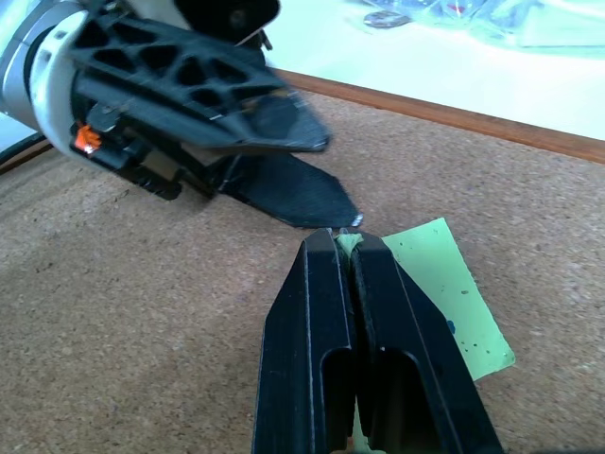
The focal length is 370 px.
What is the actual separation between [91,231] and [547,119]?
0.269 metres

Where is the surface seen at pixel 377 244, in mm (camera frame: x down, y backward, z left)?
(4, -84, -18)

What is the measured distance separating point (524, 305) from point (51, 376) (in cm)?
17.3

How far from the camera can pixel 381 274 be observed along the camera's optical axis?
0.238 ft

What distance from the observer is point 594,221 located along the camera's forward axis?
15.7 centimetres

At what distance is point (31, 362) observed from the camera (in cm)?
13.8

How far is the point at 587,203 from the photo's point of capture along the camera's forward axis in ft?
0.537

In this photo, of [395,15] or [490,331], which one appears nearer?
[490,331]

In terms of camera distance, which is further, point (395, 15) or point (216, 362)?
point (395, 15)

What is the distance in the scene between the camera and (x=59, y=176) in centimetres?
22.6

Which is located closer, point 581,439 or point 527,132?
point 581,439

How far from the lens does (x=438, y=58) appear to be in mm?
319

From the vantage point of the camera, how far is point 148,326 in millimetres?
144

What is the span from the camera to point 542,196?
170 mm

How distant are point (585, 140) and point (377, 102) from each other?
11.8 centimetres

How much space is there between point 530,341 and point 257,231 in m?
0.116

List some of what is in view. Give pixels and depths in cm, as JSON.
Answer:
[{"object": "green note", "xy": [454, 303], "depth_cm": 13.6}]

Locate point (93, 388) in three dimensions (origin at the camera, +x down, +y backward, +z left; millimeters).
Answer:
(57, -129, 71)
